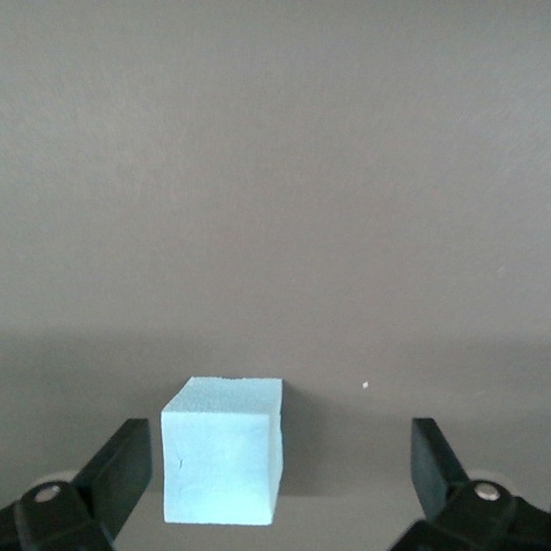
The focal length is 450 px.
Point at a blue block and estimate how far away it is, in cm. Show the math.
Pixel: (222, 450)
Edges: (222, 378), (222, 524)
Size in the image = 524 - 378 = 146 px
Actual size ≈ 8.1 cm
Distance = focal length · actual size / size in the image = 450 · 8.1 / 146 = 25.0 cm
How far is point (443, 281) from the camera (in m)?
0.279
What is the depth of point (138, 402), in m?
0.289
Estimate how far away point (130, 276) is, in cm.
28.1
